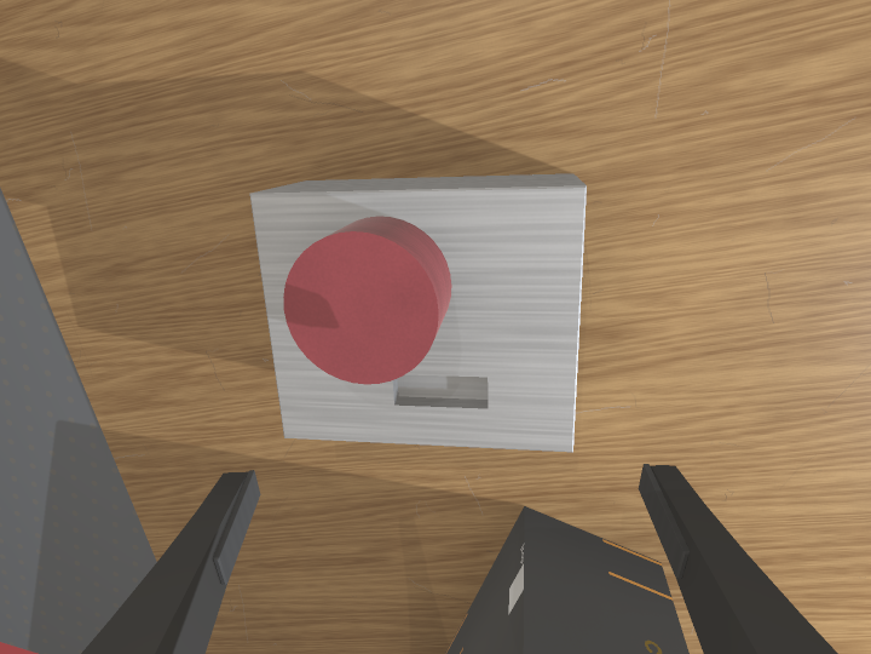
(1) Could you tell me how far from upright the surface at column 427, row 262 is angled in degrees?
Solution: 0 deg.
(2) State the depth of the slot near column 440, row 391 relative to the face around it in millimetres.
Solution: 6 millimetres.
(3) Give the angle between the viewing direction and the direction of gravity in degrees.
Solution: 21 deg.
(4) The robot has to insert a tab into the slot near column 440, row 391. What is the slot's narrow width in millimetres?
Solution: 11 millimetres.
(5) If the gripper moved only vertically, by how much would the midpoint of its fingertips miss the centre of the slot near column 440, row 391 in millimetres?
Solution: 16 millimetres.
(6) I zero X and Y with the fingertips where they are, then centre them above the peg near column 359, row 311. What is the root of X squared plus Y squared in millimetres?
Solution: 37 millimetres.
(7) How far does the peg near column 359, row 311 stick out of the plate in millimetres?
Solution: 27 millimetres.
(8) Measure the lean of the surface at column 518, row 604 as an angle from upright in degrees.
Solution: 0 deg.
